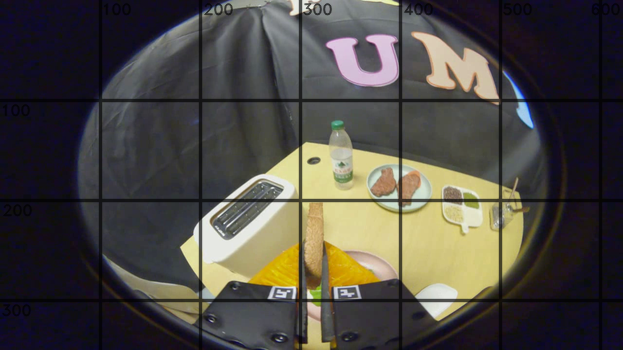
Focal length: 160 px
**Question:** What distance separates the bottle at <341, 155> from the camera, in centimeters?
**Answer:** 40.0cm

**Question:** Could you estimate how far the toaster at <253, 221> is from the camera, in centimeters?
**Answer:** 22.9cm

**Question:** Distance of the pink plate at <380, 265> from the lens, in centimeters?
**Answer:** 26.3cm

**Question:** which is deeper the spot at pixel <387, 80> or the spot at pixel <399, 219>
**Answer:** the spot at pixel <387, 80>

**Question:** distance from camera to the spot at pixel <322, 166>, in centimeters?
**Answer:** 60.8cm

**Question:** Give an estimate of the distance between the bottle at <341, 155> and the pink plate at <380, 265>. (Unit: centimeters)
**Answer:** 31.1cm

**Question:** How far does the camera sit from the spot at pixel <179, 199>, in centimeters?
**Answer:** 51.0cm

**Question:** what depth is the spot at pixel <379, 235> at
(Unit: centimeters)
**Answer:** 34.3cm

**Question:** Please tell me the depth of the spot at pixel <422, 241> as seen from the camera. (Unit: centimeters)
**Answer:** 29.7cm

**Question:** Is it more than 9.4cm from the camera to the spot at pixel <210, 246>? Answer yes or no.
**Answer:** yes

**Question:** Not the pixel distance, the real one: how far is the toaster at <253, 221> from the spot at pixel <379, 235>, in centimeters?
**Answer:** 28.6cm

